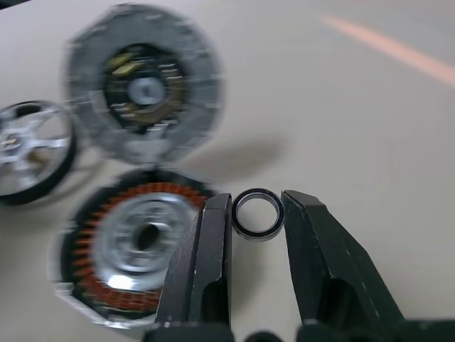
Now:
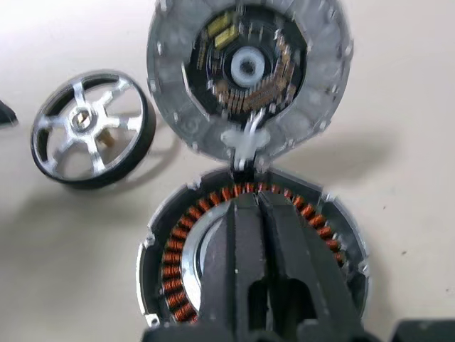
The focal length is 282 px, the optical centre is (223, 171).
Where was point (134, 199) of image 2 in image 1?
[63, 206]
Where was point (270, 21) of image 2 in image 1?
[161, 57]
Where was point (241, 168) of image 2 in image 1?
[149, 169]
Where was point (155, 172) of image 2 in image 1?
[84, 184]
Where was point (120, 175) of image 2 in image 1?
[50, 187]
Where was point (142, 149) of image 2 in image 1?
[67, 163]
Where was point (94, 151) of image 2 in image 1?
[25, 167]
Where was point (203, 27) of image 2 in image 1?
[110, 62]
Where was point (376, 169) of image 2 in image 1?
[263, 166]
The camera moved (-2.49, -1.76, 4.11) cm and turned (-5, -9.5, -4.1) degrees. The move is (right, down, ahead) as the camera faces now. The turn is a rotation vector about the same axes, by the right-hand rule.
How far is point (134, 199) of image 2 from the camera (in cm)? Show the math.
Same point in image 1: (63, 206)
Lens distortion: small
With the camera's turn undone = (63, 206) rotated by (5, 9.5, 4.1) degrees = (120, 171)
Disparity in y = 171 - 199 = -28 px
Pixels from centre = 171 - 171 = 0 px
Depth = (focal length * move down - pixels from centre * move ahead) / disparity = (282 * (-1.76) - 0 * 4.11) / (-28) = (-496.32 - 0) / (-28) = -496.32 / (-28) = 17.7 cm
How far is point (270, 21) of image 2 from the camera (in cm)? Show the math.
Same point in image 1: (161, 57)
Lens distortion: small
With the camera's turn undone = (161, 57) rotated by (5, 9.5, 4.1) degrees = (216, 27)
Disparity in x = 216 - 270 = -54 px
Pixels from centre = 216 - 223 = -7 px
Depth = (focal length * move right - pixels from centre * move ahead) / disparity = (282 * (-2.49) - (-7) * 4.11) / (-54) = (-702.18 - (-28.77)) / (-54) = -673.41 / (-54) = 12.5 cm
